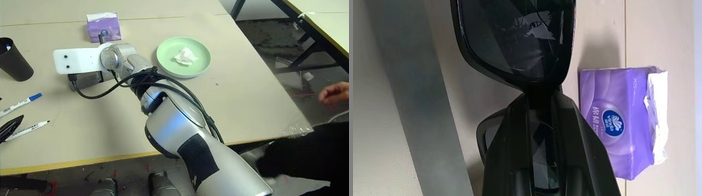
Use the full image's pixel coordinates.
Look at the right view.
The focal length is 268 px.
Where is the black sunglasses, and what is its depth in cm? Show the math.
Pixel: (513, 5)
Edges: (451, 8), (574, 8)
Size in the image = 574 - 451 = 123 px
True size ≈ 5.2 cm
Depth = focal length × true size / size in the image = 268 × 5.2 / 123 = 11.3 cm
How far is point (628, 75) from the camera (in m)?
0.28
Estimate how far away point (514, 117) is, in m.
0.11
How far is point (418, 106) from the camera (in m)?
0.15
